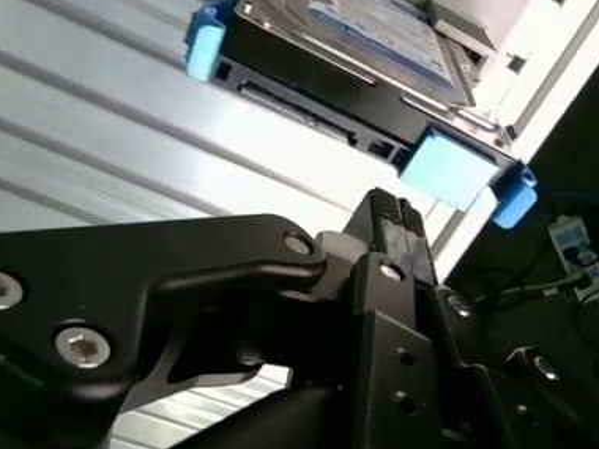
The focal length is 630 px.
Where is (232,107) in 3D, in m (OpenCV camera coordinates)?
(-0.038, -0.066, 0.366)

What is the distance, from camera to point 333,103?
0.20 metres

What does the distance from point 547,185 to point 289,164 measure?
104.2 cm

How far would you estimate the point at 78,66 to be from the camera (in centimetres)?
35.9

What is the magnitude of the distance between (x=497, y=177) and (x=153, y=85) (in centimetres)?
22.3

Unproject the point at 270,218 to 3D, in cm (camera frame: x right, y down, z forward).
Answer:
(-0.5, -0.1, 12.0)

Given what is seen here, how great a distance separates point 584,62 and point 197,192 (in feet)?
0.78

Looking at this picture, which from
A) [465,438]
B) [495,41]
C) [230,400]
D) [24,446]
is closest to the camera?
[24,446]

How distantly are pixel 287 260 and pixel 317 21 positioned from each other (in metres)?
0.13

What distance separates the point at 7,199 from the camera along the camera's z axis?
40.5 centimetres

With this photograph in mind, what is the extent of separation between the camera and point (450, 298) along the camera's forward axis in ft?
0.41

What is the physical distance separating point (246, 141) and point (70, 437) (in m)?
0.31

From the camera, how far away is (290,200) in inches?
15.50

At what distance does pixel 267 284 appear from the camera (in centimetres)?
10.7

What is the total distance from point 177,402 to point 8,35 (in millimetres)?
287

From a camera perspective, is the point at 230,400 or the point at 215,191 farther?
the point at 230,400

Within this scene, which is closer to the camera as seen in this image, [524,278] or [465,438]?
[465,438]

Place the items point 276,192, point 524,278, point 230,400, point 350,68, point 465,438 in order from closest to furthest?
1. point 465,438
2. point 350,68
3. point 276,192
4. point 230,400
5. point 524,278

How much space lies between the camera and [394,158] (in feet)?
0.67

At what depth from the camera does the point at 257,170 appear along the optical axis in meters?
0.39

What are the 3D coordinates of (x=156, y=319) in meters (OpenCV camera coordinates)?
(-0.021, 0.014, 0.092)

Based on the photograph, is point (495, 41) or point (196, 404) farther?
point (196, 404)

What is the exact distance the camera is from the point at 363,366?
0.284ft
